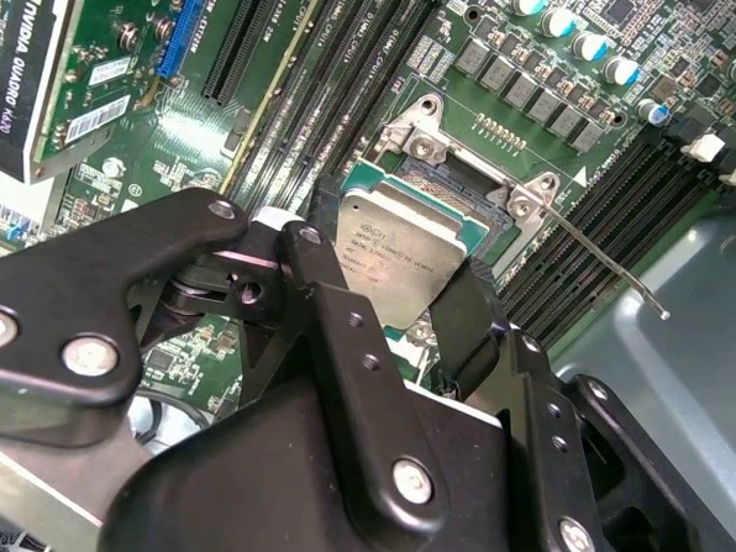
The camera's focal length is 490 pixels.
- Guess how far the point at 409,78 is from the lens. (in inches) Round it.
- Maybe 7 in.
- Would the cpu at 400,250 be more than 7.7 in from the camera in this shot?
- No.
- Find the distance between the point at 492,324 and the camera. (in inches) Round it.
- Roughly 5 in from the viewpoint.
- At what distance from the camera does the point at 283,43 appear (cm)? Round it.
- 17 cm, roughly.
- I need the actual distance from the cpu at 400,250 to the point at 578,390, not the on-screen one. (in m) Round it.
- ~0.06 m
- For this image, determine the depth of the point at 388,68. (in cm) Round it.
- It's 17 cm away.
